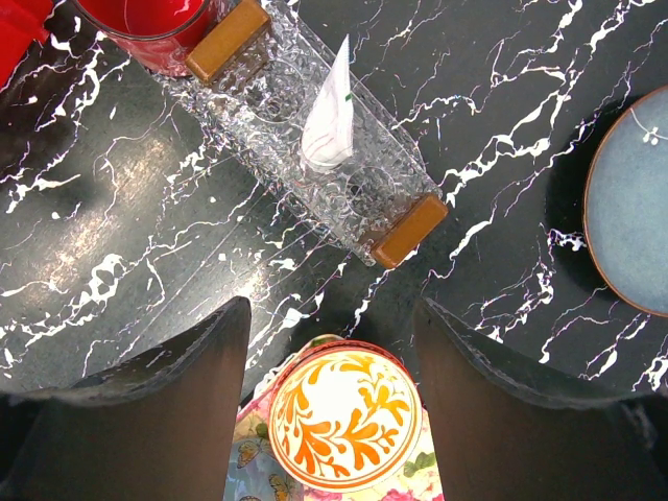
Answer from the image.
1. If I'm looking through this camera, how far away is the grey-blue plate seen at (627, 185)?
~37.3 centimeters
2. Sideways adjustment for the grey-blue plate?
Right 27.0 centimeters
3. What forward distance along the gripper's axis separates the fingertips from the red cup?
~24.2 centimeters
4. The red cup: left or right of the hand?
Left
